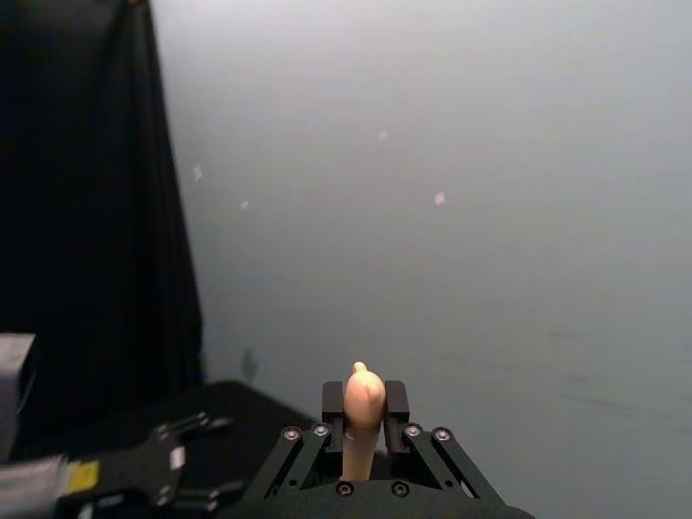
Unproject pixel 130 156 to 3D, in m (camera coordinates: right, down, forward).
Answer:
(-0.479, -0.233, 0.952)

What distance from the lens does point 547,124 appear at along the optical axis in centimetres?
39.1

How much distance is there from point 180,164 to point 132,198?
0.427ft

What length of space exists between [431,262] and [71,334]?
784 millimetres

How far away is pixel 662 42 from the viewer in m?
0.323

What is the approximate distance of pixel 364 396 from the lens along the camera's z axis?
14.8 centimetres

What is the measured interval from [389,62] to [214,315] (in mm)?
671

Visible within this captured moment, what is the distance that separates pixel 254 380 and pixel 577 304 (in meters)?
0.650

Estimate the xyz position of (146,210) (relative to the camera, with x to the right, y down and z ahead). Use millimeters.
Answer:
(-451, -114, 973)

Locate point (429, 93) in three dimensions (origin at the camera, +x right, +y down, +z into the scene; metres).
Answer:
(0.097, -0.187, 0.477)

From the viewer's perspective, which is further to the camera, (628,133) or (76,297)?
(76,297)

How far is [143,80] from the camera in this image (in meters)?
0.948

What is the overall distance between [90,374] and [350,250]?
0.684m

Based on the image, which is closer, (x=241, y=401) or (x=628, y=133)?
(x=628, y=133)

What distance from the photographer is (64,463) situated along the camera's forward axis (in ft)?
1.214

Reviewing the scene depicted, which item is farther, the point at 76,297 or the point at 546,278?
the point at 76,297

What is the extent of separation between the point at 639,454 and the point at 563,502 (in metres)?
0.101

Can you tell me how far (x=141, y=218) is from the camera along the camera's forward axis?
971 millimetres

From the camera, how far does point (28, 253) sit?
82.7 cm

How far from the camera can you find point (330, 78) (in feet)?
1.933

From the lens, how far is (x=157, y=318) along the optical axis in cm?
97.9

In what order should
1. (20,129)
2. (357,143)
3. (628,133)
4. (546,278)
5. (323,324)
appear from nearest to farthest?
(628,133), (546,278), (357,143), (323,324), (20,129)

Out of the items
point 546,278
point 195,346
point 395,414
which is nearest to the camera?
point 395,414
